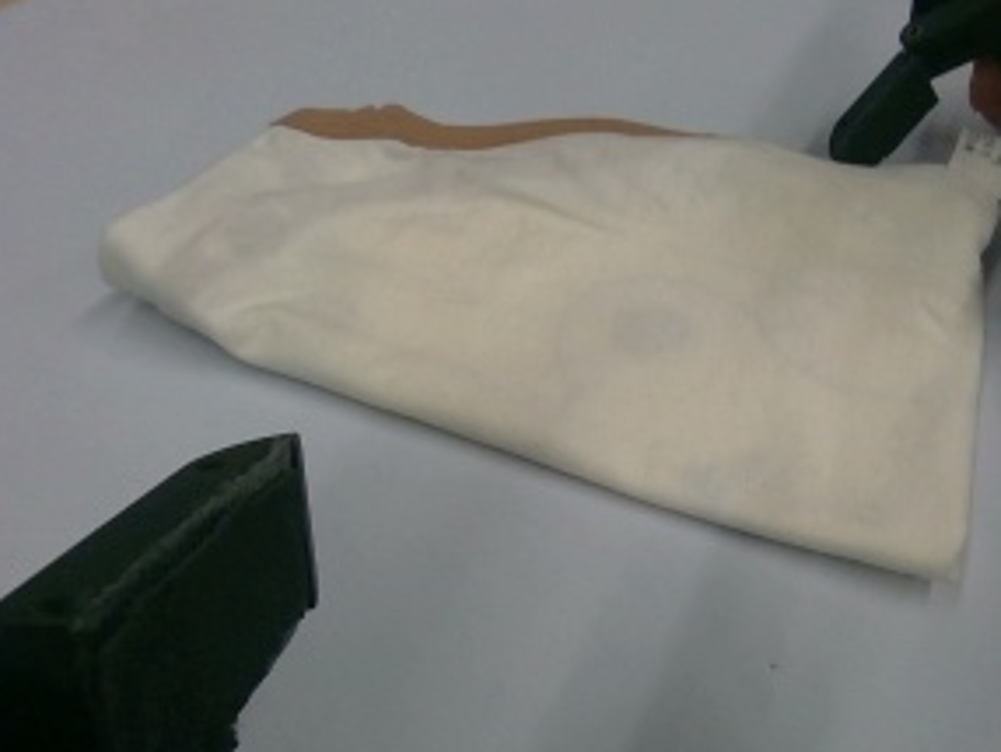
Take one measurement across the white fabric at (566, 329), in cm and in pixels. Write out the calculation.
Actual span: about 23.2 cm
Opposite edges: (113, 281), (976, 374)
Span in pixels = sqrt((976 - 113)^2 + (374 - 281)^2) = 868 px
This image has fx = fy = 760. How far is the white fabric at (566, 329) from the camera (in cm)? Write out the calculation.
Depth = focal length * actual span / span in pixels = 760 * 23.2 / 868 = 20.3 cm
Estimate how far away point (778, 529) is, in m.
0.177
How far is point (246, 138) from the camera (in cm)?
27.0
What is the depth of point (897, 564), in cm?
17.1
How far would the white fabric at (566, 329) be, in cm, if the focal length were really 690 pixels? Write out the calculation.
Depth = focal length * actual span / span in pixels = 690 * 23.2 / 868 = 18.4 cm
